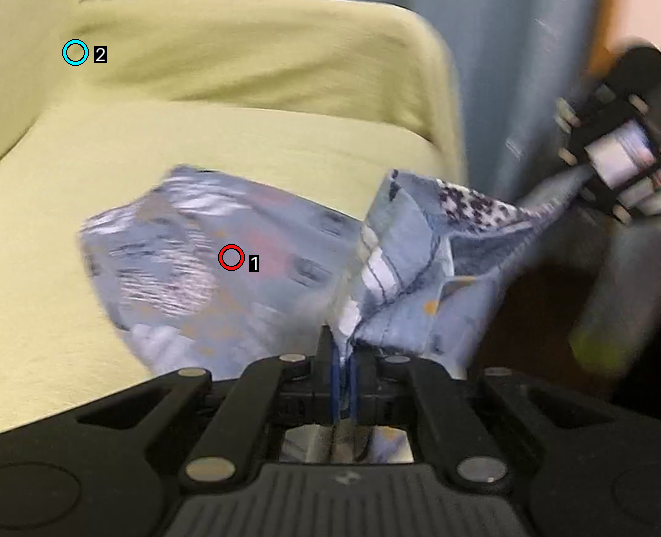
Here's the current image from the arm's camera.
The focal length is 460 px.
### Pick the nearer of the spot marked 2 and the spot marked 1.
The spot marked 1.

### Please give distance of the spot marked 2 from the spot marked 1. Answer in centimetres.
55.7 cm.

